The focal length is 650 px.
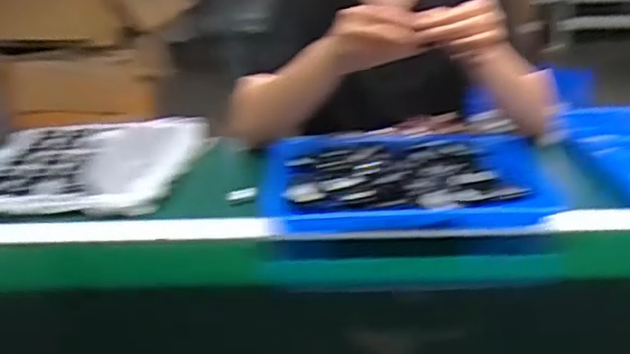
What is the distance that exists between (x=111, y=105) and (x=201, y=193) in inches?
52.44

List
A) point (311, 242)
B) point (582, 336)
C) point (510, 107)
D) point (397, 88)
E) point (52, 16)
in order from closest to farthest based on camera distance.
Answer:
point (311, 242)
point (510, 107)
point (582, 336)
point (397, 88)
point (52, 16)

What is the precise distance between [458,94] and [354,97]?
17.3 cm

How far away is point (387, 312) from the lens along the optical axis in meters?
1.036

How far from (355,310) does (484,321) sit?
201 mm

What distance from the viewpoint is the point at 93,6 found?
185.3 centimetres

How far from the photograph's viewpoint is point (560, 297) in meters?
0.973

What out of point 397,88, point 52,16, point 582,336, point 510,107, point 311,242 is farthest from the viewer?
point 52,16

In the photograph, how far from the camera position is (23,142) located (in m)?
0.955

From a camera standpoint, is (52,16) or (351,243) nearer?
(351,243)

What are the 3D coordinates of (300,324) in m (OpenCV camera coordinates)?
(-0.024, 0.232, 1.023)

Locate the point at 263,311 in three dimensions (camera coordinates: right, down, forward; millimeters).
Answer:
(-80, 208, 1006)

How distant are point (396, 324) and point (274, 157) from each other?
1.200 ft

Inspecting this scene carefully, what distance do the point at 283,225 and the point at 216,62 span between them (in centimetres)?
165.6

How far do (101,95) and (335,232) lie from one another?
4.838 ft

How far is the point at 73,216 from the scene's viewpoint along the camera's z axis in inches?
30.93

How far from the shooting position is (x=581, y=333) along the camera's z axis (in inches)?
37.70

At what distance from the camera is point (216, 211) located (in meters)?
0.778

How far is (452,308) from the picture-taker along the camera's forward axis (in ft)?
3.350

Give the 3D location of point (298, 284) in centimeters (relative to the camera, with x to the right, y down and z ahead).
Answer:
(-1.9, 12.4, 75.1)

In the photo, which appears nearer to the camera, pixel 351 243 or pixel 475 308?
pixel 351 243

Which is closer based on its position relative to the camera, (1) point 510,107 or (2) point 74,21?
(1) point 510,107

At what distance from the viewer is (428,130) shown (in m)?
0.898
